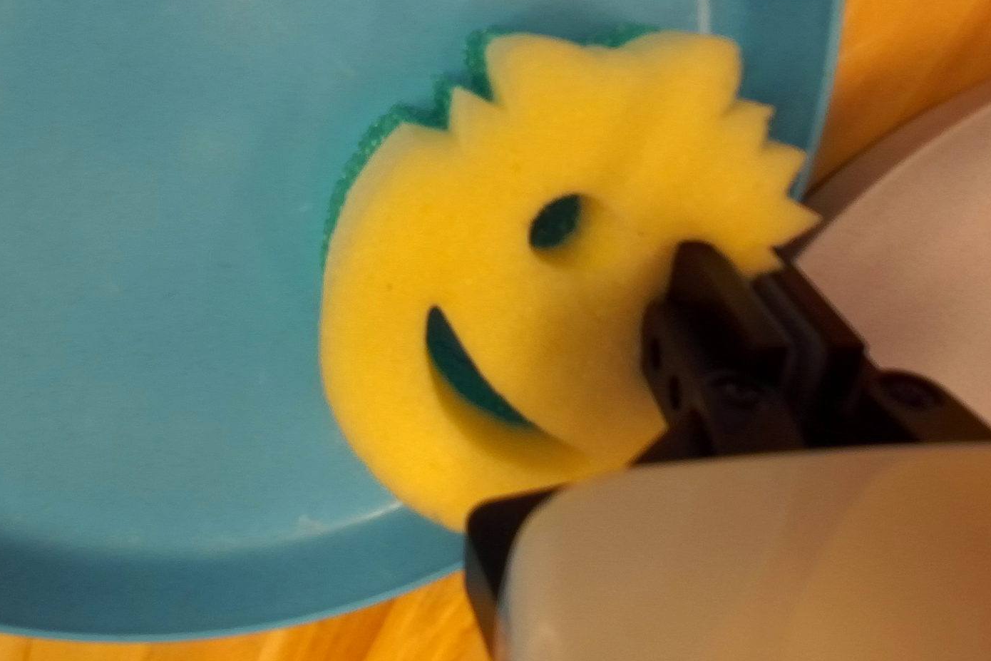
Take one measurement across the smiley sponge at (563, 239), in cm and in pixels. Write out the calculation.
Actual size ≈ 9.9 cm
Edges: (344, 432), (737, 87)
Size in pixels = sqrt((737 - 344)^2 + (432 - 87)^2) = 523 px
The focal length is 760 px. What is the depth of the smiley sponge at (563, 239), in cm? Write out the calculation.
Depth = focal length * actual size / size in pixels = 760 * 9.9 / 523 = 14.4 cm
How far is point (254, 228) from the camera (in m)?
0.166
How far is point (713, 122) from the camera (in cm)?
13.5
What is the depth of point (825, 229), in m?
0.177
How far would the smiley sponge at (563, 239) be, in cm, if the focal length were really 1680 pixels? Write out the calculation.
Depth = focal length * actual size / size in pixels = 1680 * 9.9 / 523 = 31.8 cm
